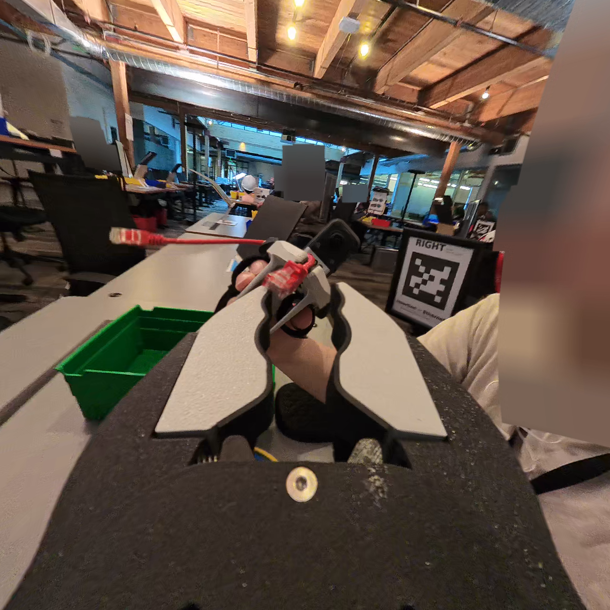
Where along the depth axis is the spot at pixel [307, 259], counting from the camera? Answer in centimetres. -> 17.3 cm
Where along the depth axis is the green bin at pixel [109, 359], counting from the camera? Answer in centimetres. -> 44.2 cm
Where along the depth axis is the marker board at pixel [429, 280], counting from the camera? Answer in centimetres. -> 81.2 cm
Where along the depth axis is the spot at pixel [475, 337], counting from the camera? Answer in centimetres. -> 37.8 cm
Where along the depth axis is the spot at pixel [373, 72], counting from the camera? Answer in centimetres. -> 498.1 cm
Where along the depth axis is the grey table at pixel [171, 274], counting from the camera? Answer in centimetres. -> 106.9 cm
